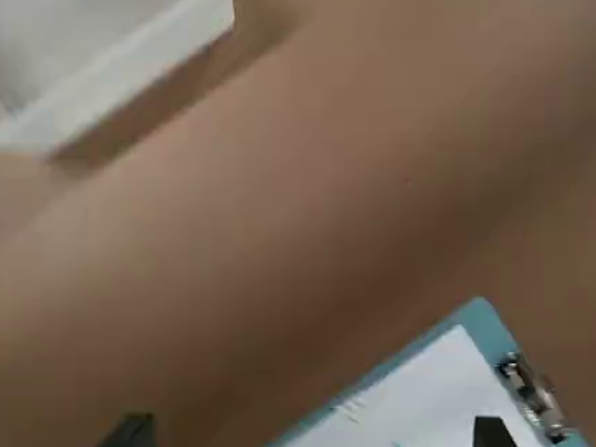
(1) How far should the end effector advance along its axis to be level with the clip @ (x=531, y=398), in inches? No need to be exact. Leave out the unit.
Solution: 14
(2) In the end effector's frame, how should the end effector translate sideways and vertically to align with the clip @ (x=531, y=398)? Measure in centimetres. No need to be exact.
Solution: 18 right and 14 down
